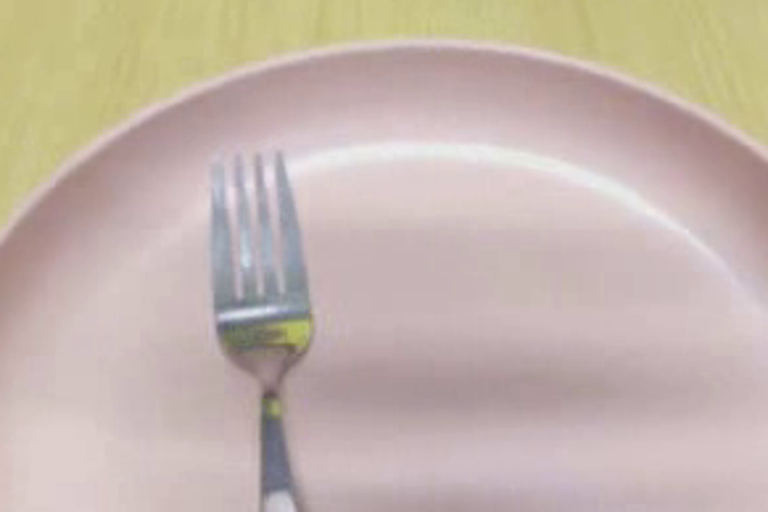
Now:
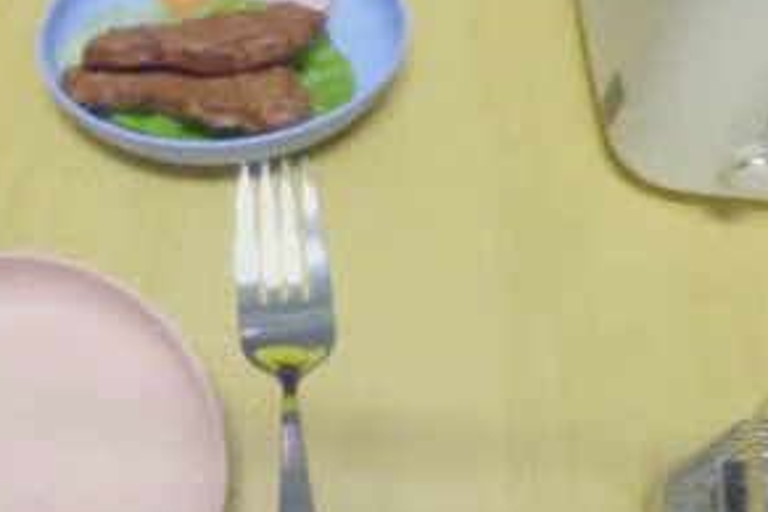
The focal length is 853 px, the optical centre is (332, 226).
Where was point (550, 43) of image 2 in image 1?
out of view
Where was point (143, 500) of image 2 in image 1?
out of view
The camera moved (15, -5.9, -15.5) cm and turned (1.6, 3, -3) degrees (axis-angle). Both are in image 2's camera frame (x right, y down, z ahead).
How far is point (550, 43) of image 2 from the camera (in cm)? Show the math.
In image 1: out of view, so can't triangulate
Depth by eye ≈ 49.4 cm
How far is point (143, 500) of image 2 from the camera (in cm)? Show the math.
In image 1: out of view, so can't triangulate
Depth by eye ≈ 30.5 cm
